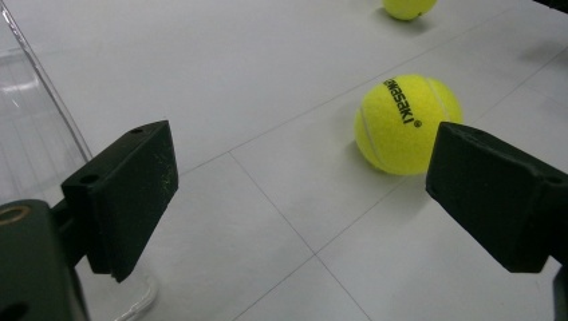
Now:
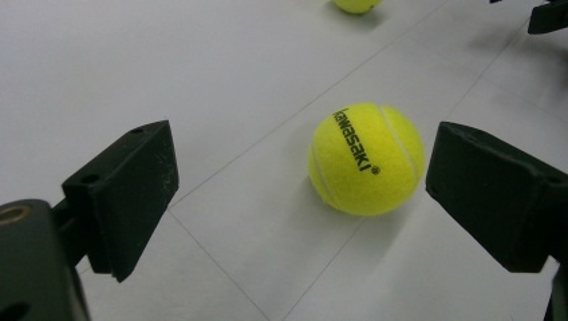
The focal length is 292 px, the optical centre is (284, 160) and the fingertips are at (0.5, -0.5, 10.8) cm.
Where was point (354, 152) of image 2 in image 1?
[400, 107]
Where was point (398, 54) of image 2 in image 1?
[442, 56]
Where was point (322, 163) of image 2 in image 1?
[369, 119]
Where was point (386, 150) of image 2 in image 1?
[429, 107]
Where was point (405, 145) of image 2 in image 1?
[445, 106]
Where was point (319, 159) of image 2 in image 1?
[367, 116]
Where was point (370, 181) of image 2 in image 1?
[412, 133]
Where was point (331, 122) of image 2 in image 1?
[380, 87]
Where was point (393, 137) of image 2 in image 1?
[436, 98]
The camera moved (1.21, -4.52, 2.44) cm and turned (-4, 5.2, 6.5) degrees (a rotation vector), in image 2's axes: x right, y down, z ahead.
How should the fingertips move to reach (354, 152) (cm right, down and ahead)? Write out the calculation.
Same point in image 1: (400, 107)
Lens distortion: small
With the camera's turn undone = (400, 107) rotated by (4, -5.2, -6.5) degrees = (364, 76)
Parallax in y = 76 - 152 = -76 px
Pixels from centre = 76 - 160 = -84 px
Depth = (focal length · move down - pixels from centre · move ahead) / parallax = (292 · (-4.52) - (-84) · 2.44) / (-76) = (-1319.84 - (-204.96)) / (-76) = -1114.88 / (-76) = 14.7 cm
Right of the camera = (x - centre x) · depth / focal length = (354 - 284) · 14.7 / 292 = 3.5 cm
Down from the camera = (y - centre y) · depth / focal length = (152 - 160) · 14.7 / 292 = -0.4 cm
From the fingertips = (right, down, depth) - fingertips = (3.5, -0.4, 14.7) - (0.5, -0.5, 10.8) = (3.0, 0.1, 3.9) cm
Would closing now pinch that exact spot? no
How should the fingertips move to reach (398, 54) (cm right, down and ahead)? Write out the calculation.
Same point in image 1: (442, 56)
Lens distortion: small
With the camera's turn undone = (442, 56) rotated by (4, -5.2, -6.5) degrees = (400, 22)
Parallax in y = 22 - 54 = -32 px
Pixels from centre = 22 - 160 = -138 px
Depth = (focal length · move down - pixels from centre · move ahead) / parallax = (292 · (-4.52) - (-138) · 2.44) / (-32) = (-1319.84 - (-336.72)) / (-32) = -983.12 / (-32) = 30.7 cm
Right of the camera ≈ 12.1 cm
Down from the camera ≈ -11.3 cm
From the fingertips = (right, down, depth) - fingertips = (12.1, -11.3, 30.7) - (0.5, -0.5, 10.8) = (11.6, -10.8, 19.9) cm
Would closing now pinch that exact spot? no
